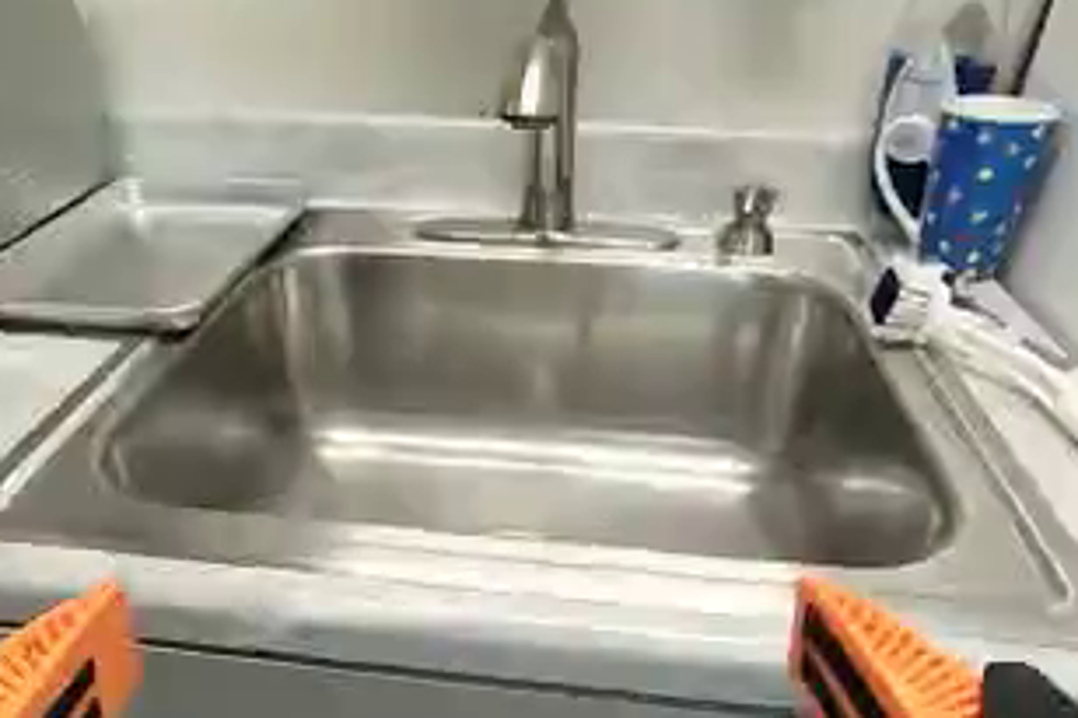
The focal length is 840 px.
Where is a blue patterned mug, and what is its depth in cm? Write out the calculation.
Pixel: (995, 138)
Opposite edges: (968, 275), (1003, 100)
Apparent size = sqrt((1003 - 968)**2 + (275 - 100)**2) = 178 px
Real size ~ 14.4 cm
Depth = focal length * real size / apparent size = 840 * 14.4 / 178 = 68.0 cm
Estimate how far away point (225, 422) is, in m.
0.729
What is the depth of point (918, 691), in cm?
13.6
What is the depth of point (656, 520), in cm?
79.0
